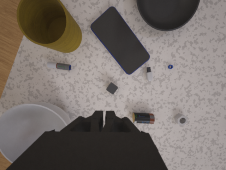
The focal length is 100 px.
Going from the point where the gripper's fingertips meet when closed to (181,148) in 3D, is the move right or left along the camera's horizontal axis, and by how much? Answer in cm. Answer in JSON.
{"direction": "right", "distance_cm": 21.1}

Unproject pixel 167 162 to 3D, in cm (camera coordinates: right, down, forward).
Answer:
(16.4, 22.9, 29.8)

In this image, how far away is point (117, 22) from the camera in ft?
0.734

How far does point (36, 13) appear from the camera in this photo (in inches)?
7.13

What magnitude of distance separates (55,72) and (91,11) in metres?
0.163

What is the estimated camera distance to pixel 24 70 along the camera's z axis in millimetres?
243

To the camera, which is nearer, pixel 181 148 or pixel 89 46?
pixel 89 46

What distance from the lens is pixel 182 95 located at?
265 millimetres

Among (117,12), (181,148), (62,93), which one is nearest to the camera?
(117,12)

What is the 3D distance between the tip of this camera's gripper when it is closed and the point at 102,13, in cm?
22.1

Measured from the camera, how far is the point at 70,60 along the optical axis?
24.2 centimetres

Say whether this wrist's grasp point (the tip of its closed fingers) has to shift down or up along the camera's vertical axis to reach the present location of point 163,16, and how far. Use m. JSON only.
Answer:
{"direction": "up", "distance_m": 0.197}

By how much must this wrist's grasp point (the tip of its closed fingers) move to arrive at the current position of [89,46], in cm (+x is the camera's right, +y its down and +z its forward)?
(-4.6, -13.2, 11.0)

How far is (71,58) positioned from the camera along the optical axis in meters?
0.242

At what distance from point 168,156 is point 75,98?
0.318m

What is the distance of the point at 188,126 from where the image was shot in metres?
0.280

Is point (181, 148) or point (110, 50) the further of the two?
point (181, 148)

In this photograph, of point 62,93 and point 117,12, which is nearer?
point 117,12

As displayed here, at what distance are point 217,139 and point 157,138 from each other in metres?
0.177

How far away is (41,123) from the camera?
264 millimetres

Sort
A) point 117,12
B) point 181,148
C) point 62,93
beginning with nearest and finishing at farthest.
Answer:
point 117,12
point 62,93
point 181,148

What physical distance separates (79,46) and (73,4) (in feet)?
0.291

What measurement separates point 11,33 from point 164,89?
4.190ft

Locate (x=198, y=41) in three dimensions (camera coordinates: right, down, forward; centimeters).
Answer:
(20.7, -10.6, 24.3)

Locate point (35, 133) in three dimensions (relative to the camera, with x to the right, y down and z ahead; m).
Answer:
(-0.201, 0.126, 0.261)

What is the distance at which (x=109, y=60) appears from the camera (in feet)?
0.804

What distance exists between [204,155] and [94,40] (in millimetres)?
447
